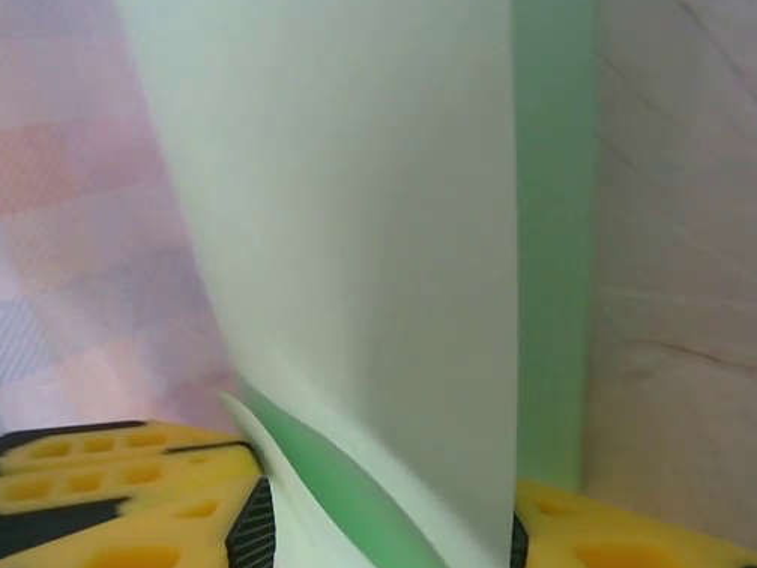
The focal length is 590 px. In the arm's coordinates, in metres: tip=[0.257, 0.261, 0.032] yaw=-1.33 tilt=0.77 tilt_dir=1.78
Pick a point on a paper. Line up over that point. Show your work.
Paper: pixel (328, 65)
Where the gripper would land: (459, 440)
Gap right in the image ≈ -0.030 m
Gap up in the image ≈ 0.063 m
Image right, in the arm's axes = (cos(yaw), sin(yaw)) = (cos(-1.33), sin(-1.33)) = (0.238, -0.971)
Image up, in the arm's axes = (-sin(yaw), cos(yaw)) = (0.971, 0.238)
Move = gap right × image right + gap up × image up = -0.030 × (0.238, -0.971) + 0.063 × (0.971, 0.238) = (0.054, 0.044) m
New position = tip + move = (0.257, 0.261) + (0.054, 0.044) = (0.311, 0.305) m
Length of the move = √(0.054² + 0.044²) = 0.070 m
Lined up before the move (within 0.02 m)? 0.070 ≥ 0.02, so no
